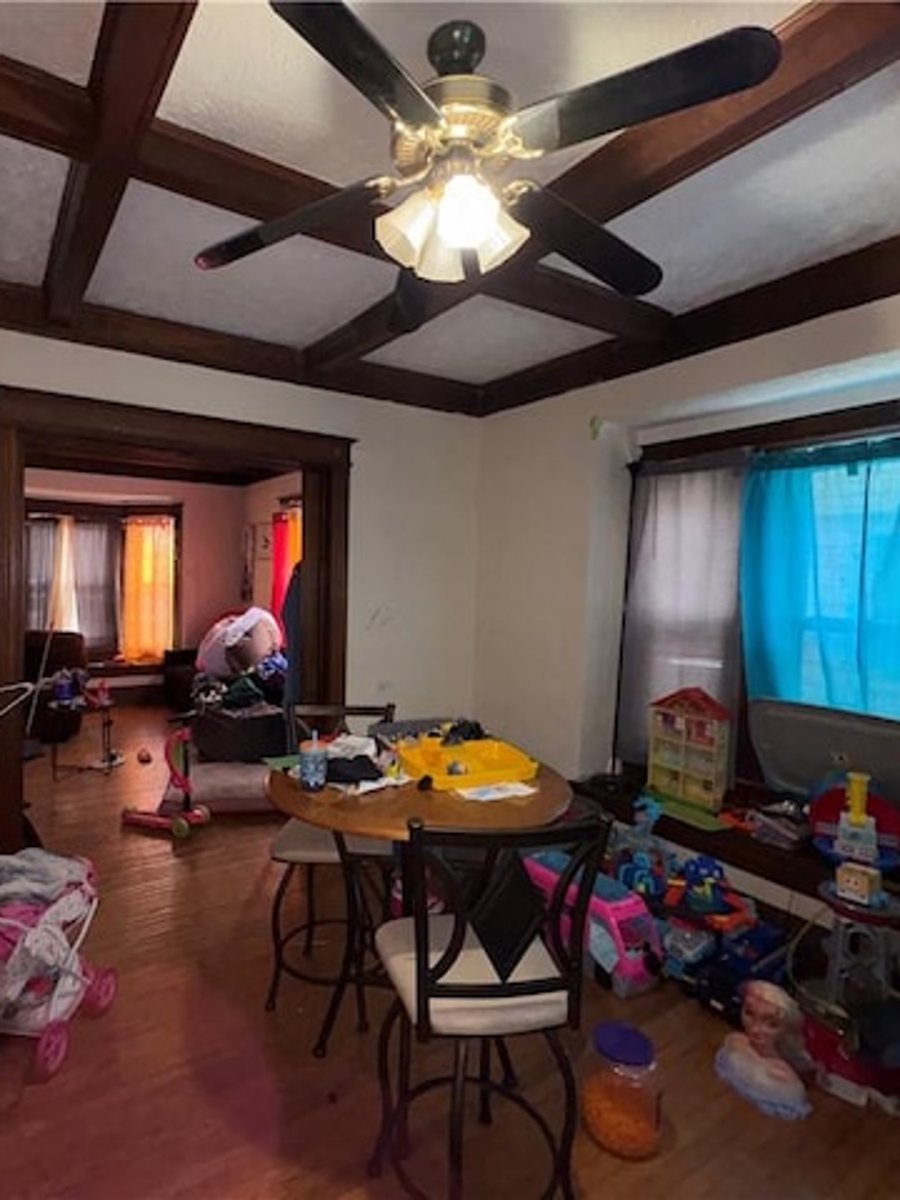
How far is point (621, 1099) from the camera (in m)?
1.664
